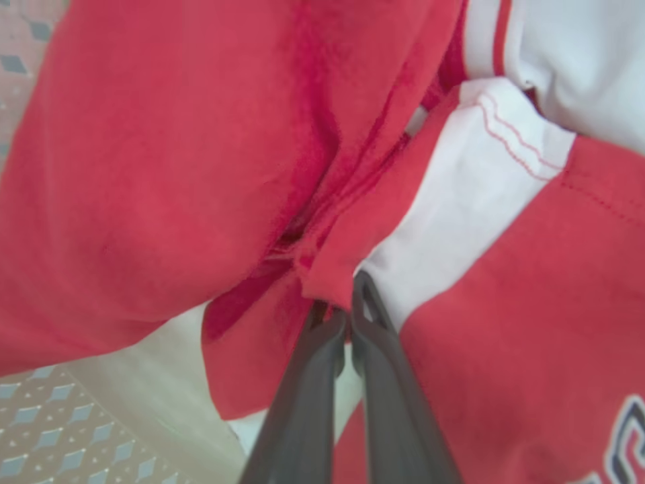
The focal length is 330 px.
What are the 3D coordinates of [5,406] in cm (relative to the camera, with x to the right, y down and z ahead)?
(-13.5, 7.0, 14.6)

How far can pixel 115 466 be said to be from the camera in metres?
0.16

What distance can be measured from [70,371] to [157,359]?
0.124ft

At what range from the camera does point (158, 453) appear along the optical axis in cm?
17.3

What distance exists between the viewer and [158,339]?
6.98 inches

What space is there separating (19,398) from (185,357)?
69 mm

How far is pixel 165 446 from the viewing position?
175 millimetres

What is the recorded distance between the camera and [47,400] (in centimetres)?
15.8

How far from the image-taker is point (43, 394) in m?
0.16

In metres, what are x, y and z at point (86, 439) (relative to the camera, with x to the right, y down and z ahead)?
(-0.108, 0.091, 0.158)

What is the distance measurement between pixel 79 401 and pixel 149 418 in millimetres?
33

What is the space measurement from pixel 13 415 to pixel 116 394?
3.9 cm

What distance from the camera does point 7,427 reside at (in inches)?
5.58

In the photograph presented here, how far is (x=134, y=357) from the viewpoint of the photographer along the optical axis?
17.5 centimetres
